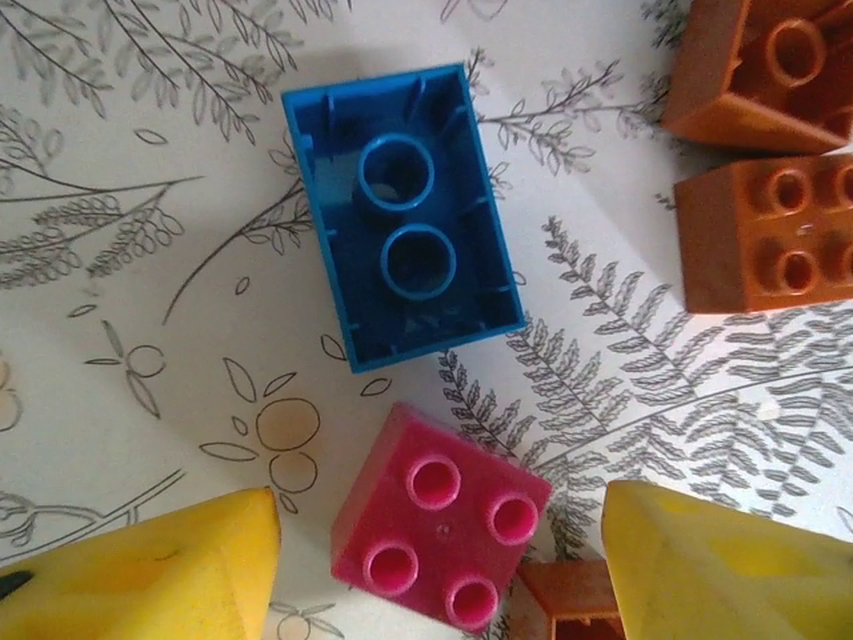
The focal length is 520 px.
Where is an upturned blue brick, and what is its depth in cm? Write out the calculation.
Location: (401, 214)
Opposite edges: (371, 79), (438, 351)
Size in the image = √((438 - 371)² + (351 - 79)²) = 280 px
Real size ≈ 4.7 cm
Depth = focal length · real size / size in the image = 520 · 4.7 / 280 = 8.7 cm
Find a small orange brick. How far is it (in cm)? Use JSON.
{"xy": [572, 607], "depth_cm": 9.7}
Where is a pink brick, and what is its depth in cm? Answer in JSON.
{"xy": [440, 534], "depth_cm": 9.2}
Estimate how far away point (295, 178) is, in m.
0.107
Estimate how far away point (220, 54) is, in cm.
10.4
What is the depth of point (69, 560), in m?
0.067
